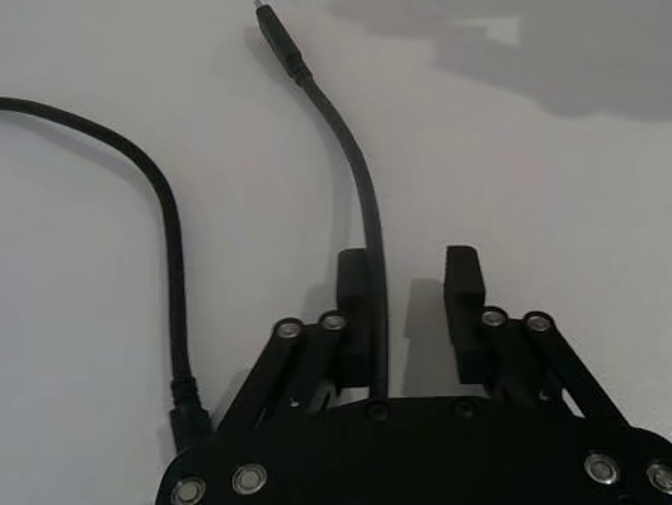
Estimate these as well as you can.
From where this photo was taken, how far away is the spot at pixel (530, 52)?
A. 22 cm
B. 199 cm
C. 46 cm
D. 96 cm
A
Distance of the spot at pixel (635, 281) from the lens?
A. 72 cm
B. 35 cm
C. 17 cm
C
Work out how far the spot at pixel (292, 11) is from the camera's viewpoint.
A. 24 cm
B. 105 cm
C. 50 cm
A
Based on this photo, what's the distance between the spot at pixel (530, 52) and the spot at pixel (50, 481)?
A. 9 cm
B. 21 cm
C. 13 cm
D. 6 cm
B
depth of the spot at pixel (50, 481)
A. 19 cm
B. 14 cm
B
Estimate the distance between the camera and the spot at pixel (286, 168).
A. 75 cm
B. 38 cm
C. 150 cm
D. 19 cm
D
